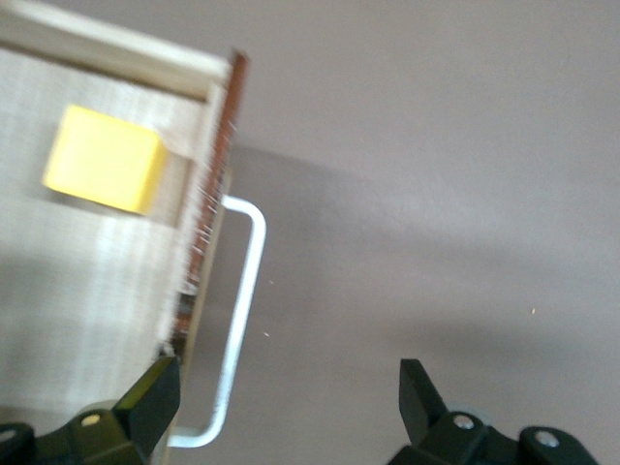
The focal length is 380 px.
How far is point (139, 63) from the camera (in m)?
0.23
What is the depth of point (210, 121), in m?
0.24
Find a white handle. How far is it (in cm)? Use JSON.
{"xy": [184, 436], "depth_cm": 24.5}
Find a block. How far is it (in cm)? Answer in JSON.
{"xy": [107, 160], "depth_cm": 21.7}
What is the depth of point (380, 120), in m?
0.42
